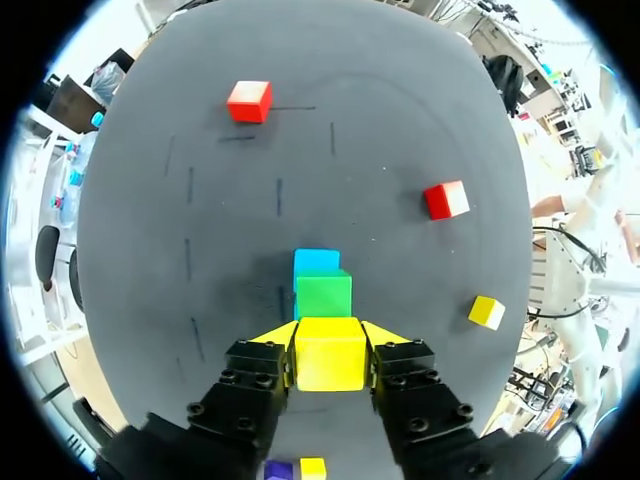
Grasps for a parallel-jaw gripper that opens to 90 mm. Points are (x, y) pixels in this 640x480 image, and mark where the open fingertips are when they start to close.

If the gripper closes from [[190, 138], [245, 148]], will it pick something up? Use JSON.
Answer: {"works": false, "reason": "misses"}

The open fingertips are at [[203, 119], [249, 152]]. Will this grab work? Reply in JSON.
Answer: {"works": false, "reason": "misses"}

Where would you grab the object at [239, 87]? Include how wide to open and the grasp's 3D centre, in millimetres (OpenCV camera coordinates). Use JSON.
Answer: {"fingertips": [[224, 108], [282, 105]], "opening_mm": 58, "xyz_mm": [-73, -130, 158]}

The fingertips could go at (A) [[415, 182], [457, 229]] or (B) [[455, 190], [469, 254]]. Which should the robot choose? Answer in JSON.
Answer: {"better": "A", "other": "slips"}

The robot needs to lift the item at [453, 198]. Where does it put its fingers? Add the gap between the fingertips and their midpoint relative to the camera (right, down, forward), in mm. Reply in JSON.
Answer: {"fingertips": [[429, 169], [447, 237]], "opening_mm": 70, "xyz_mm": [108, -40, 184]}

